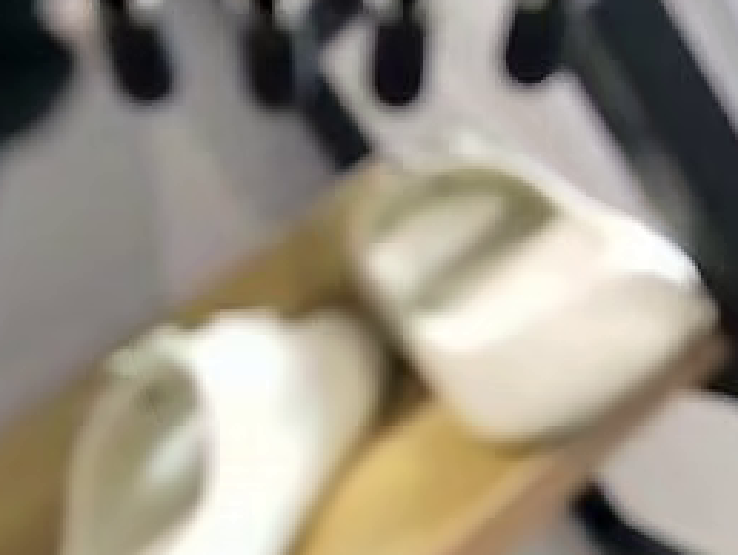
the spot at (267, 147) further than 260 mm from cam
Yes.
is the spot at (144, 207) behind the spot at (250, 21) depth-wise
Yes.
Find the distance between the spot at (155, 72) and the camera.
Roughly 161 mm.
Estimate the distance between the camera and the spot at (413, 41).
Roughly 164 mm.
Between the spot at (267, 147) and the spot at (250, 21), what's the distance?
Roughly 487 mm.
